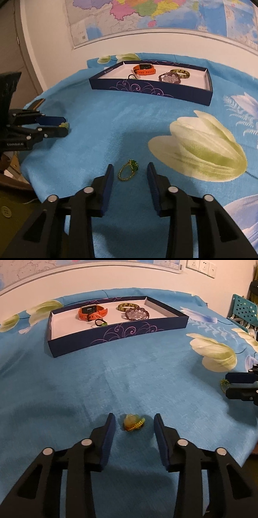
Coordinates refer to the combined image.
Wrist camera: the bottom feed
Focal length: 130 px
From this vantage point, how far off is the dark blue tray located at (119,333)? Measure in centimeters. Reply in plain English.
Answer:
Seen from the camera, the dark blue tray located at (119,333) lies at a depth of 21.2 centimeters.
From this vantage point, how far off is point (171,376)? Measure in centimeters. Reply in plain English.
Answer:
Seen from the camera, point (171,376) lies at a depth of 17.2 centimeters.
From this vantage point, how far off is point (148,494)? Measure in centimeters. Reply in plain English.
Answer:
Seen from the camera, point (148,494) lies at a depth of 8.4 centimeters.
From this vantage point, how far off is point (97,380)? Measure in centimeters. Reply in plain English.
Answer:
Seen from the camera, point (97,380) lies at a depth of 16.0 centimeters.
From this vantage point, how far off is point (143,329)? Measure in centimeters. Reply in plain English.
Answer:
Seen from the camera, point (143,329) lies at a depth of 22.9 centimeters.
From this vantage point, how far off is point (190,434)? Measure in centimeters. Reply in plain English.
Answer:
Seen from the camera, point (190,434) lies at a depth of 12.1 centimeters.
